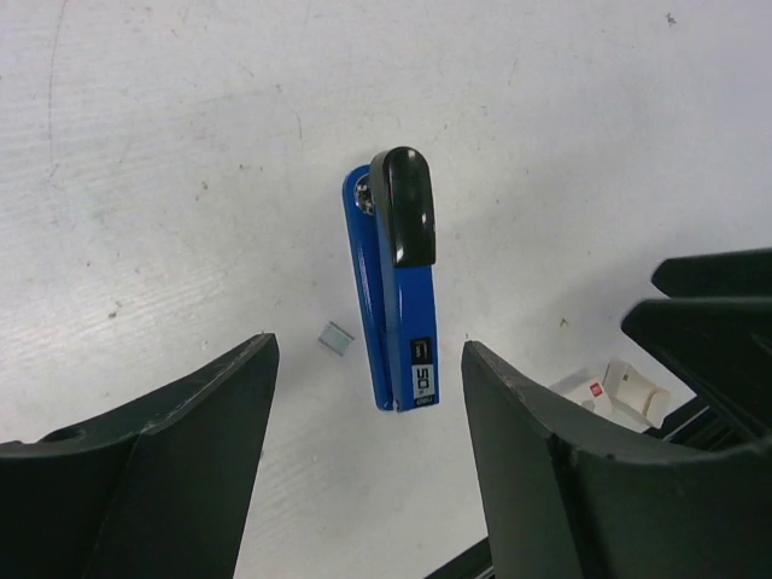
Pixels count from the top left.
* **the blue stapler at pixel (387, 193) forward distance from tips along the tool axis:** 0.115 meters.
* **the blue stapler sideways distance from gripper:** Right 0.005 meters.
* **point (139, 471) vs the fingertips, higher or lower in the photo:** Lower.
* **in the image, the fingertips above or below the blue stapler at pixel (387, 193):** Below.
